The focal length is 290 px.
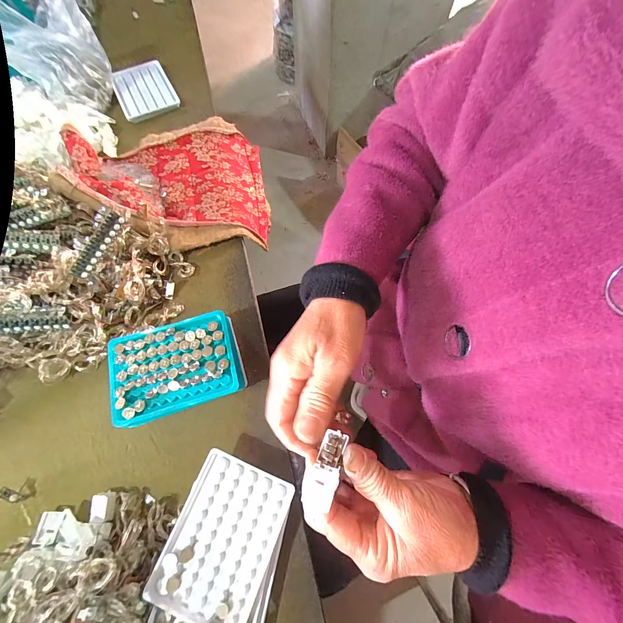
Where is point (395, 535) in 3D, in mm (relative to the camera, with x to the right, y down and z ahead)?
(58, 154, 202)

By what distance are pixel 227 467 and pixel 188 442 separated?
6.3cm

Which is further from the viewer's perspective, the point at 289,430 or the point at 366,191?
the point at 366,191

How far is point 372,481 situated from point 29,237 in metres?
0.464

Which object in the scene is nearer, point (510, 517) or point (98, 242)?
point (510, 517)

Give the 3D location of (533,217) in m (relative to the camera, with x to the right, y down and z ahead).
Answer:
(0.138, -0.059, 0.183)

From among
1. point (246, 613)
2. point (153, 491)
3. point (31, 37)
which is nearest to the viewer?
point (246, 613)

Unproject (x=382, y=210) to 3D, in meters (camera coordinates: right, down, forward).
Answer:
(0.063, -0.089, 0.260)

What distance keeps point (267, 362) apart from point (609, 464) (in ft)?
1.001

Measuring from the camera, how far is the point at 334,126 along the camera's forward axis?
1.405 meters

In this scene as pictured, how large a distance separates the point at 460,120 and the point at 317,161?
1.316 m

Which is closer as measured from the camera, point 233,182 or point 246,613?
point 246,613

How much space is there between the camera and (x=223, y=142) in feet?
1.605

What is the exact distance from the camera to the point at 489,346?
21.4cm

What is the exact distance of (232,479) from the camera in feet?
0.971

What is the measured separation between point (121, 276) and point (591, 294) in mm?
441

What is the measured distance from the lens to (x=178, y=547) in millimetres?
273

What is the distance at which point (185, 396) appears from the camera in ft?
1.026

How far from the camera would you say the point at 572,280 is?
0.553 feet

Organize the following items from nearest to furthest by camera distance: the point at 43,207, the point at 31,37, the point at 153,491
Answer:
the point at 153,491, the point at 43,207, the point at 31,37

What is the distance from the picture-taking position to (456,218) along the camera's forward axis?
23.4cm

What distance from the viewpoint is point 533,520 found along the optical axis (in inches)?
8.48

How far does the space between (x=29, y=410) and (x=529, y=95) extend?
21.82 inches
